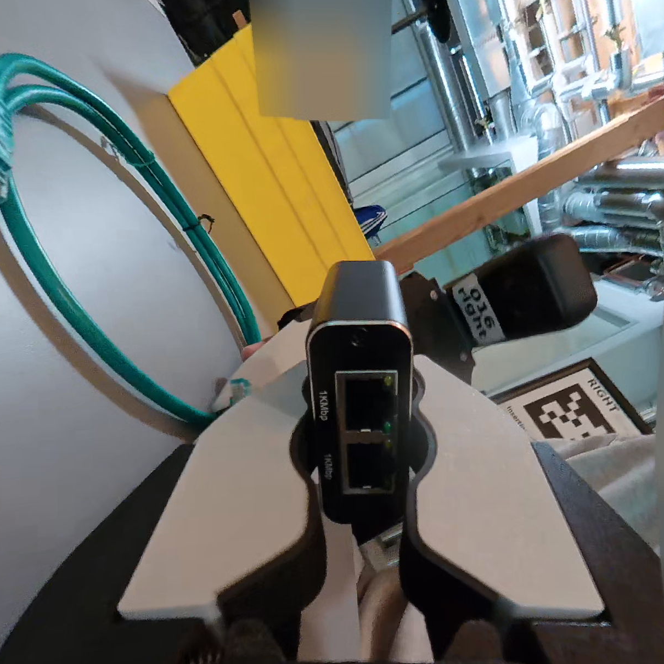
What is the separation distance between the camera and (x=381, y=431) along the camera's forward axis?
0.309 ft

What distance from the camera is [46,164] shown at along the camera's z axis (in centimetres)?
19.4

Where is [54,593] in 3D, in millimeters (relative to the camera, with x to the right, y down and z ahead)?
(-41, 39, 64)

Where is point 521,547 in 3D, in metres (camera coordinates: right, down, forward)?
(0.031, 0.035, 0.064)

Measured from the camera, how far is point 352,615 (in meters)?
0.222

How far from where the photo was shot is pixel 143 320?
194mm

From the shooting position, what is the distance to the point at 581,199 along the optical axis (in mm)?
3758

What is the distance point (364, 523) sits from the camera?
103 millimetres

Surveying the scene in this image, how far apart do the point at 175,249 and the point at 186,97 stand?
23.3cm

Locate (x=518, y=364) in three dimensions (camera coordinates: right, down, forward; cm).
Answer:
(166.6, 32.4, 375.7)

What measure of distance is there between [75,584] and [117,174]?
0.229 metres

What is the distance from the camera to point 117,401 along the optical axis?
0.150 metres

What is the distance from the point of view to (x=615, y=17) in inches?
101.79

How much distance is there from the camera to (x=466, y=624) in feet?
0.175
